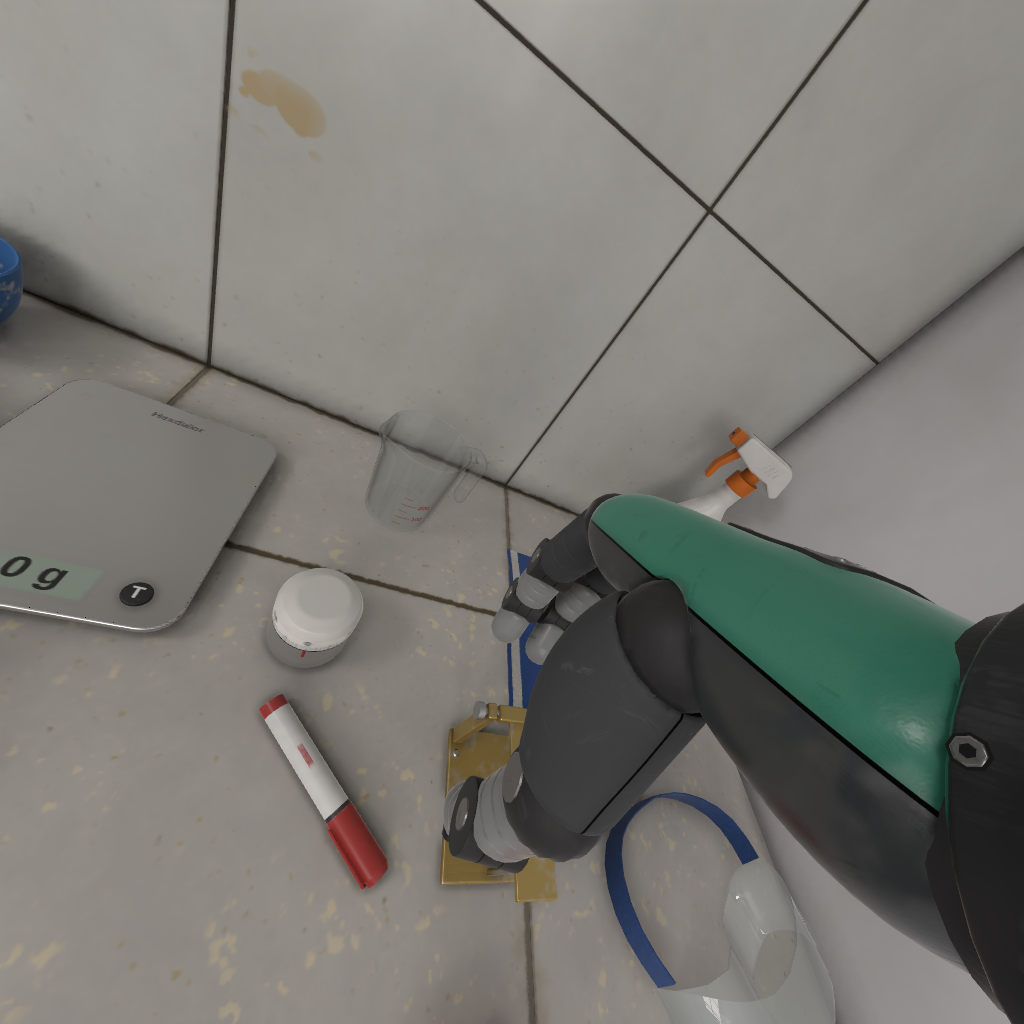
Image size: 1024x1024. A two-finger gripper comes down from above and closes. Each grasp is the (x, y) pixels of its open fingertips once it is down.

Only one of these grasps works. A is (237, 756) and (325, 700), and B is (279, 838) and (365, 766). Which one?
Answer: B

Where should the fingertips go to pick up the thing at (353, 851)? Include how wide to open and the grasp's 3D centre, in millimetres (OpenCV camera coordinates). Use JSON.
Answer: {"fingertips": [[291, 811], [344, 765]], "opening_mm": 39, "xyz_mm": [-132, 189, 278]}

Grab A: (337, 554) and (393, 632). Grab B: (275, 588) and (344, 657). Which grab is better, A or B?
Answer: B

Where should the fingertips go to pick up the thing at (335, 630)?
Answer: [[259, 602], [365, 634]]

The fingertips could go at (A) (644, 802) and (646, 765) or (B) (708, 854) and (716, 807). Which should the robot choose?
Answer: B

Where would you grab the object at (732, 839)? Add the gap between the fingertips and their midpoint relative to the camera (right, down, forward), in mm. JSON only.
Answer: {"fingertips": [[696, 840], [698, 788]], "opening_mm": 51, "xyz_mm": [190, 309, 414]}

